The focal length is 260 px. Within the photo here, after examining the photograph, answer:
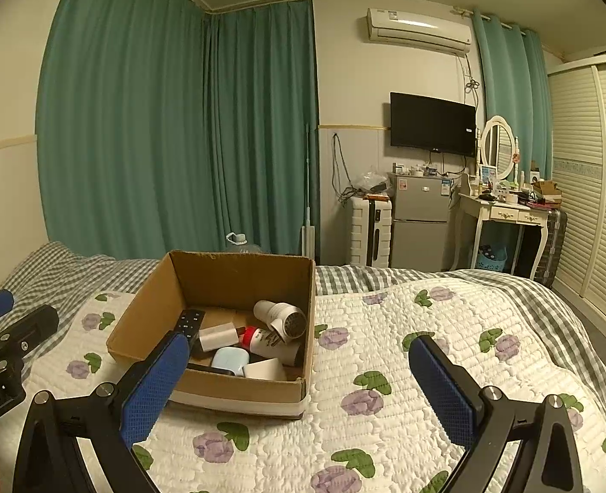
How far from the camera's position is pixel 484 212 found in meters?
1.48

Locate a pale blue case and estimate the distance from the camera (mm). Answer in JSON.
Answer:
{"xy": [229, 360], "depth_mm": 311}

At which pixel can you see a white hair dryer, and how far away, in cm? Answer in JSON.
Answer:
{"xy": [282, 315], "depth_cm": 31.3}

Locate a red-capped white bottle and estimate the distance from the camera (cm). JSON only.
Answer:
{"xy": [267, 339], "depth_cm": 32.5}

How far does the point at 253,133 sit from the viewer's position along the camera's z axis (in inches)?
81.10

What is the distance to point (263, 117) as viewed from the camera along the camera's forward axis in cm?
201.7

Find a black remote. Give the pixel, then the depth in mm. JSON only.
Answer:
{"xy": [190, 319], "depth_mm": 371}

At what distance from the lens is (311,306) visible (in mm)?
282

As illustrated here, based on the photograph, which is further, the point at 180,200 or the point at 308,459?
the point at 180,200

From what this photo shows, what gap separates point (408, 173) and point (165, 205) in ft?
5.34

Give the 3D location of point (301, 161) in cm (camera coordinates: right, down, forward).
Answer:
(-0.9, -69.8, 211.1)

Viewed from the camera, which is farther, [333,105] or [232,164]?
[232,164]

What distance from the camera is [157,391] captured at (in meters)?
0.07

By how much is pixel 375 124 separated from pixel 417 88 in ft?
1.61

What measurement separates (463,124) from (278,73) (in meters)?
1.55

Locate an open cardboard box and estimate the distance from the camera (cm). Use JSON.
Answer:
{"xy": [145, 313], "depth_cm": 29.6}

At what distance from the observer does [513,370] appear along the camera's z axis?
0.23 metres

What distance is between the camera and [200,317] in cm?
37.7

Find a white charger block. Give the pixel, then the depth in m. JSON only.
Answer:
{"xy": [218, 335], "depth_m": 0.330}

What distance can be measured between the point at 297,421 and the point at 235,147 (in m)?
2.21

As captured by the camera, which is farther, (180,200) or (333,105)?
(333,105)

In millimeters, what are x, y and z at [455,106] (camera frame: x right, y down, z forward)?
(1200, -1114, 1628)

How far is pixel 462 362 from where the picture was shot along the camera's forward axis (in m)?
0.28
